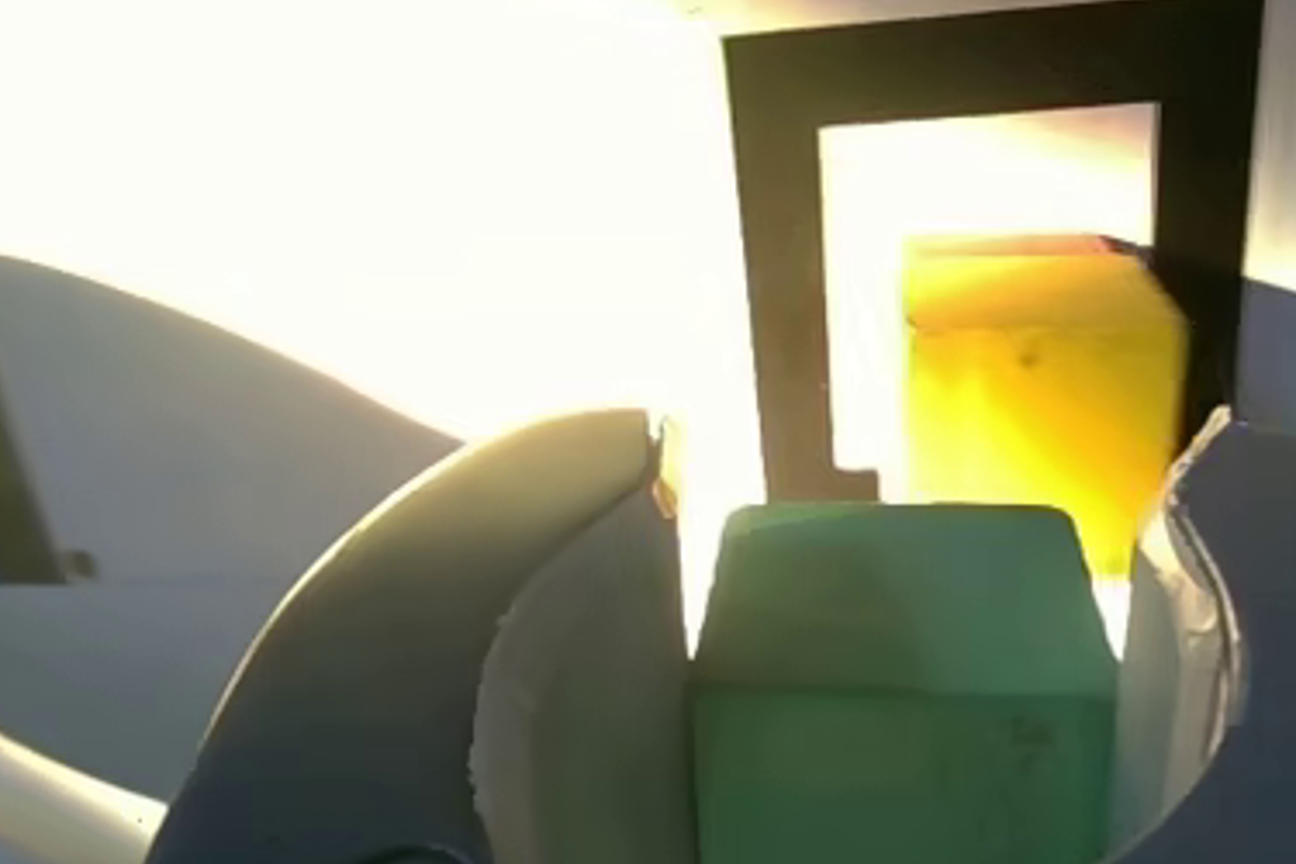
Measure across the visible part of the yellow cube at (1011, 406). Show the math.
True size ≈ 4.0 cm
Endpoints: (896, 406), (1183, 406)
Apparent size = 1183 - 896 = 287 px
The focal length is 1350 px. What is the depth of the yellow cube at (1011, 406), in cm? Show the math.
Depth = focal length · true size / apparent size = 1350 · 4.0 / 287 = 18.8 cm
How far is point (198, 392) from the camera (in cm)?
29.8
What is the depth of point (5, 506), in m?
0.317
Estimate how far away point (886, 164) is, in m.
0.258
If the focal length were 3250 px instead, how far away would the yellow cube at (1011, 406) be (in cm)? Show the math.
Depth = focal length · true size / apparent size = 3250 · 4.0 / 287 = 45.3 cm
